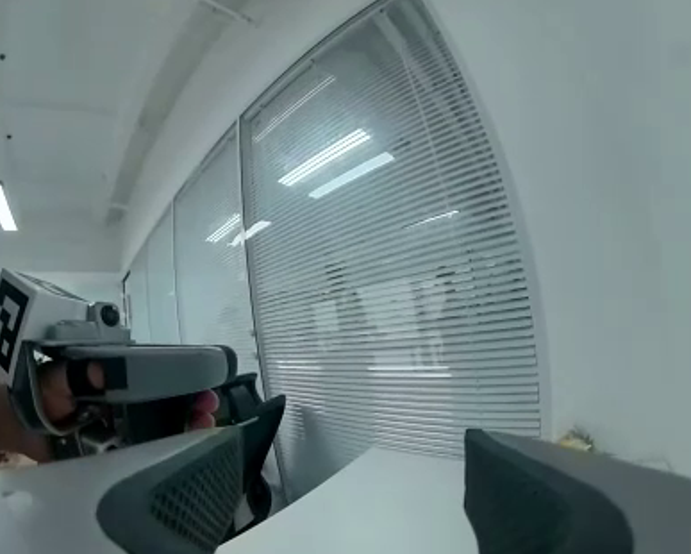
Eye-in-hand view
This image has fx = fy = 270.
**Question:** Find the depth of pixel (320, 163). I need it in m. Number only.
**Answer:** 1.03

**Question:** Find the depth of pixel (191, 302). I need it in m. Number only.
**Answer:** 1.80

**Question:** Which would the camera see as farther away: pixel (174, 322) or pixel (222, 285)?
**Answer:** pixel (174, 322)

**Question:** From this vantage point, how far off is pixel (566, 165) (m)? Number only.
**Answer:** 0.52

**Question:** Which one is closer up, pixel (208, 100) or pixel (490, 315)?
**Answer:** pixel (490, 315)

